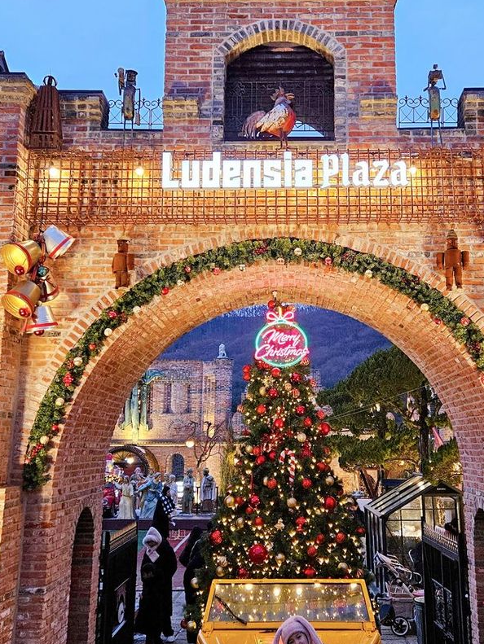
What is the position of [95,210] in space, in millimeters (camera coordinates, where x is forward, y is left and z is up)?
(7771, 1609, 1245)

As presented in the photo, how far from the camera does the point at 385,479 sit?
26.2 meters

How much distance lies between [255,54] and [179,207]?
3.23 meters

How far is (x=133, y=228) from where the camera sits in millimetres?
7855

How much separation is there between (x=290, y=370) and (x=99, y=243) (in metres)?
3.30

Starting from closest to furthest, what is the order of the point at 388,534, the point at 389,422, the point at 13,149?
the point at 13,149
the point at 388,534
the point at 389,422

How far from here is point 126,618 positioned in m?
10.9

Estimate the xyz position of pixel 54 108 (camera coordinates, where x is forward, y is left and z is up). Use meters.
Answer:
(7.87, 2.11, 2.42)

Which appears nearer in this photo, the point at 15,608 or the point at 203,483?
the point at 15,608

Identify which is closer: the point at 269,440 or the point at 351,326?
the point at 269,440

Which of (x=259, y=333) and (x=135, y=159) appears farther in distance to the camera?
(x=259, y=333)

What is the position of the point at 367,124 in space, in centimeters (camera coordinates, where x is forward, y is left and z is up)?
(790, -146, 228)

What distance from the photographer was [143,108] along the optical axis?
828 centimetres

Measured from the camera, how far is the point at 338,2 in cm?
830

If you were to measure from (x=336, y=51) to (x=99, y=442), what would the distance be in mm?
5691

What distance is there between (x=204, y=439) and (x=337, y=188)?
1442 inches

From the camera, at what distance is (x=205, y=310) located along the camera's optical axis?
9.23 metres

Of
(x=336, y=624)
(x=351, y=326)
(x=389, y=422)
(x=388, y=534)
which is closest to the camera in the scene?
(x=336, y=624)

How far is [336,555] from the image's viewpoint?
8779 mm

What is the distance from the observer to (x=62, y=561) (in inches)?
315

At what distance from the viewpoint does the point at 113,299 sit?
775cm

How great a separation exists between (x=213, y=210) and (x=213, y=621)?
410 centimetres

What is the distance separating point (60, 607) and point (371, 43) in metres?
7.38
